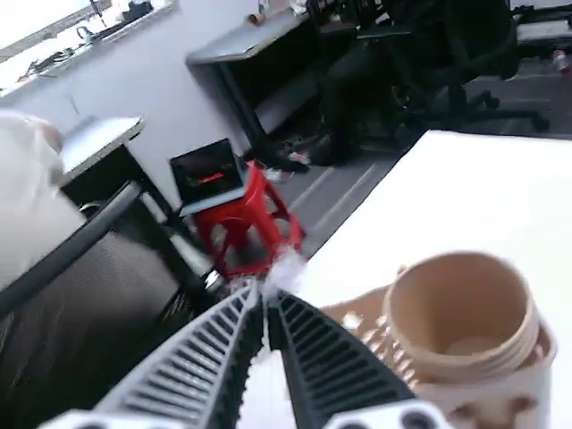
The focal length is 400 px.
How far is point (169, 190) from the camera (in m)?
1.99
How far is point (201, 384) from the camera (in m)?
0.09
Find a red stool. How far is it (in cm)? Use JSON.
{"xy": [247, 212], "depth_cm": 134.2}
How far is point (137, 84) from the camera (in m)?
1.78
